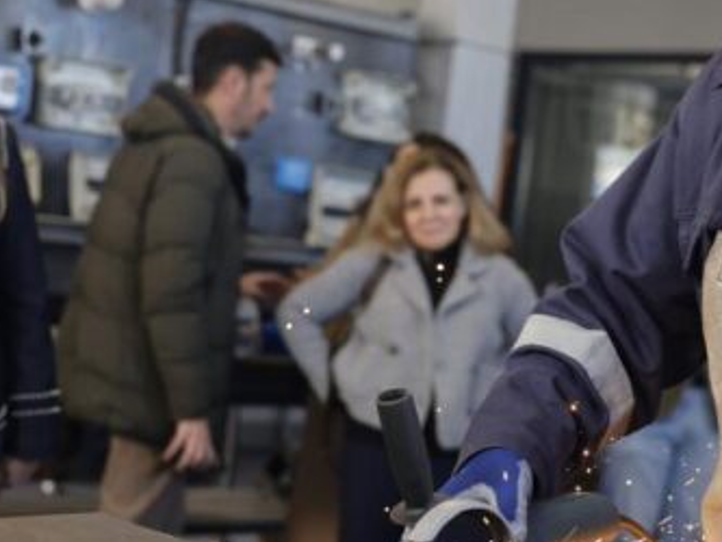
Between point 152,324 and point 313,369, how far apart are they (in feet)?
1.68

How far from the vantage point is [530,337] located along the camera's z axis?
80.0 inches

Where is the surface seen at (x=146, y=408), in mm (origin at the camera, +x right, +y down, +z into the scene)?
(-589, 379, 4557)

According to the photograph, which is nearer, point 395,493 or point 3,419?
point 3,419

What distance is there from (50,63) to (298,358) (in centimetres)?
185

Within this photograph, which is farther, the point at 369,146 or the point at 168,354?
the point at 369,146

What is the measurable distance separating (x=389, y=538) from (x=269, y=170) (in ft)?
8.15

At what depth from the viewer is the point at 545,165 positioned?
38.1 ft

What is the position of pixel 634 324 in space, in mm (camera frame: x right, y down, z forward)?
(347, 68, 2059)

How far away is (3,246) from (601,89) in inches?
342

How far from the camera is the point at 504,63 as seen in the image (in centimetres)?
696

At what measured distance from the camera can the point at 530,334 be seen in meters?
2.04

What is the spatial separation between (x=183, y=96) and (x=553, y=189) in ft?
23.6

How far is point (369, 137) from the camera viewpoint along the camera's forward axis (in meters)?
6.79

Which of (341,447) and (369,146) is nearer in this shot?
(341,447)

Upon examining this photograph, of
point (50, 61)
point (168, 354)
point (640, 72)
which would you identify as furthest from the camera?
point (640, 72)

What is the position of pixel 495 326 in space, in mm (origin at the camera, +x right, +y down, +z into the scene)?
(379, 156, 4588)

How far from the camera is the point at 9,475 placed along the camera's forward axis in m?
3.52

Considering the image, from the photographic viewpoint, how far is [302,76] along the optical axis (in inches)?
265

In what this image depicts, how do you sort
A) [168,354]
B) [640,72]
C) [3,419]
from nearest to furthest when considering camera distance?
[3,419] < [168,354] < [640,72]

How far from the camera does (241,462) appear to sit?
26.3 feet

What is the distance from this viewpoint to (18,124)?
19.7 ft

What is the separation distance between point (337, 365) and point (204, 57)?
1.02m
